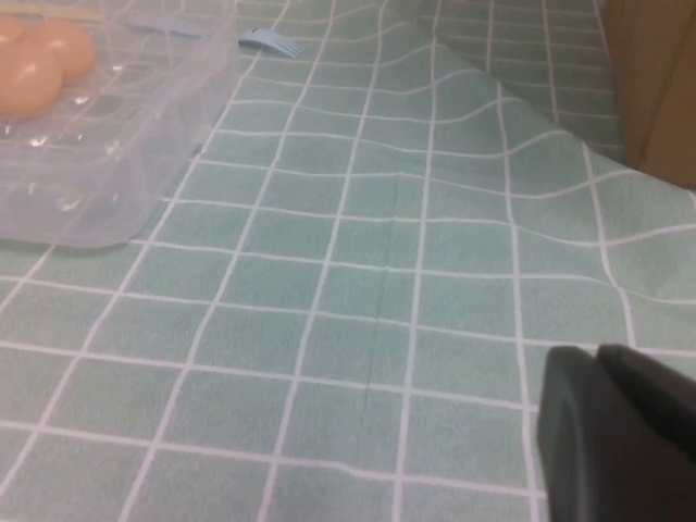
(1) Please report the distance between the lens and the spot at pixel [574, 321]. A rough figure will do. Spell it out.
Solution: Three hundred one millimetres.
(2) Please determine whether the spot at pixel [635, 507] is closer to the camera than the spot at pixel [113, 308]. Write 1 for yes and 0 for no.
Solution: 1
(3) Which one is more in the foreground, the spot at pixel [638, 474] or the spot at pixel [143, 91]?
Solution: The spot at pixel [638, 474].
